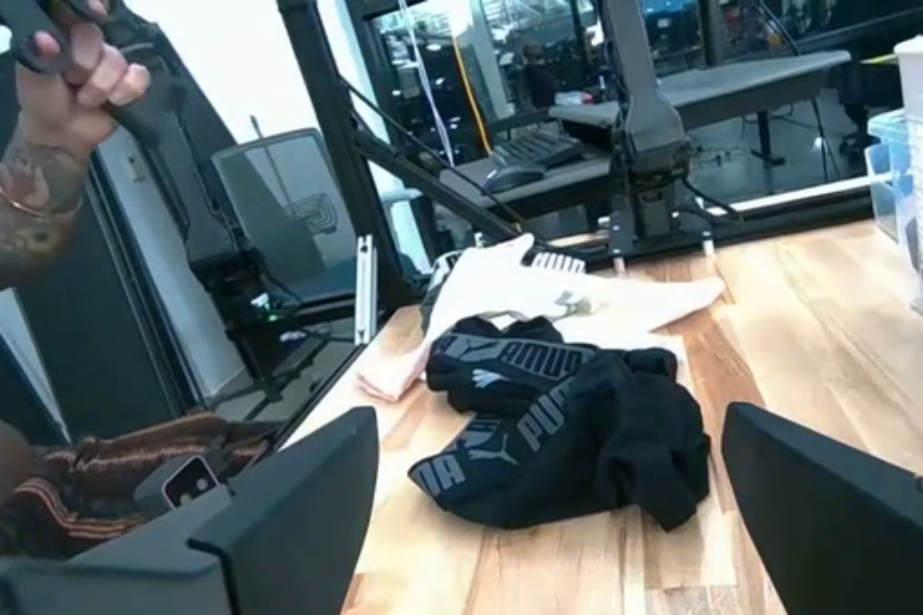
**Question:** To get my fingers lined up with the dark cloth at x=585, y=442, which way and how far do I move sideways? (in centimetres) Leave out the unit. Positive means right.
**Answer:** 3.8

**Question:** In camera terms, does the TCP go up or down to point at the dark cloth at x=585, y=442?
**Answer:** down

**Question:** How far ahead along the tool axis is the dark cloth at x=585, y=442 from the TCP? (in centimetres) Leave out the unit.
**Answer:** 20.4

